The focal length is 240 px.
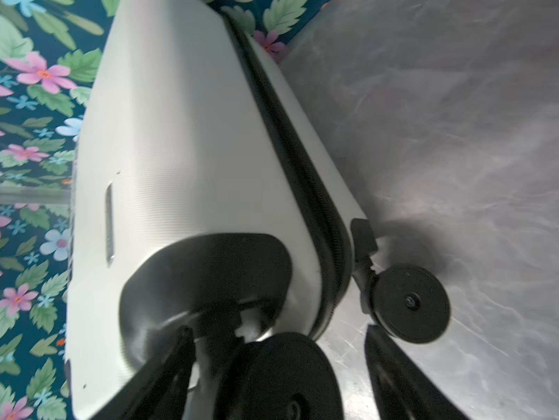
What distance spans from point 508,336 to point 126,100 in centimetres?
33.1

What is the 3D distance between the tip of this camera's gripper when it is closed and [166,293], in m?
0.049

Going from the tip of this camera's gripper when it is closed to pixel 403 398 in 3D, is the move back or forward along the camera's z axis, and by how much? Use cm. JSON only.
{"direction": "back", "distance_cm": 2.9}

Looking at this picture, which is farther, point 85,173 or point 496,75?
point 85,173

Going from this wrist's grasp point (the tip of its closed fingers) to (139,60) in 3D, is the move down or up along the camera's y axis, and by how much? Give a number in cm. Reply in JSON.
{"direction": "up", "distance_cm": 15.0}

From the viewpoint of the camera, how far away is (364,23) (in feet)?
0.900

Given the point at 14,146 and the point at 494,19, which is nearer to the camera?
the point at 494,19

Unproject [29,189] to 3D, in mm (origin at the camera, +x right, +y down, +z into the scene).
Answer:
(-705, -53, 647)

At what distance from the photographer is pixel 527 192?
0.185 m

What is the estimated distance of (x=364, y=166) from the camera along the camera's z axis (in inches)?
10.65

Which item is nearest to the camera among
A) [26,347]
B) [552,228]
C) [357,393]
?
[552,228]

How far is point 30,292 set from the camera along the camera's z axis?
0.628m

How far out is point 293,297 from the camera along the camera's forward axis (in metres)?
0.130

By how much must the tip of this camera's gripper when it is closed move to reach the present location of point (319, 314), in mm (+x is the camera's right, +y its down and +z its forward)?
(26, 10, 46)

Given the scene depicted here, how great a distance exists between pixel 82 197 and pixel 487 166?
372mm

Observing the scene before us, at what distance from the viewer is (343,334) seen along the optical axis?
11.19 inches

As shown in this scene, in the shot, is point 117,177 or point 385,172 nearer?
point 117,177

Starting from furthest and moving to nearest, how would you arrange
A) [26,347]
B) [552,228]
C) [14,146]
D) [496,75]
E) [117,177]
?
[26,347]
[14,146]
[496,75]
[552,228]
[117,177]

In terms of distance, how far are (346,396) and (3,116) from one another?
0.679 metres

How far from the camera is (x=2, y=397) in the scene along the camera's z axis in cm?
56.0

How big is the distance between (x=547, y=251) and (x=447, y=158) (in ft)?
0.315

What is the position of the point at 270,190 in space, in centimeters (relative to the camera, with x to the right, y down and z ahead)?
(-0.5, -1.2, 15.1)

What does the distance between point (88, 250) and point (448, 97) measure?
34.4 cm

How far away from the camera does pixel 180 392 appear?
0.085 meters

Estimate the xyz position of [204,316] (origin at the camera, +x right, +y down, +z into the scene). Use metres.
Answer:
(-0.032, 0.042, 0.100)

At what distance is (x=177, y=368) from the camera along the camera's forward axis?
0.081 m

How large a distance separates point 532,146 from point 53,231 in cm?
100.7
